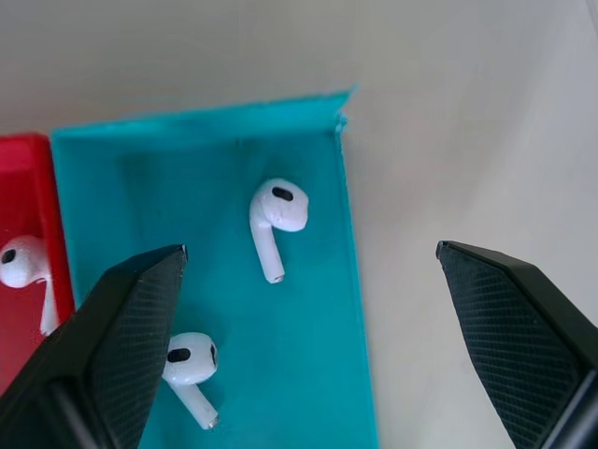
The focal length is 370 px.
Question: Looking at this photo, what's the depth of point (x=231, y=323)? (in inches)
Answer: Point (x=231, y=323) sits about 5.8 in away.

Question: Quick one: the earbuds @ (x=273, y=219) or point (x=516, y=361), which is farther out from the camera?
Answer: The earbuds @ (x=273, y=219) is further away.

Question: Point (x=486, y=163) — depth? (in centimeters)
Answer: 15.1 cm from the camera.

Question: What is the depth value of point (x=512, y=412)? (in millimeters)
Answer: The camera is 72 mm from point (x=512, y=412).

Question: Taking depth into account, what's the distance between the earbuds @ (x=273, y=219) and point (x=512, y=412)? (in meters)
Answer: Around 0.087 m, point to point.

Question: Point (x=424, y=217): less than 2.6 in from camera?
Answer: no

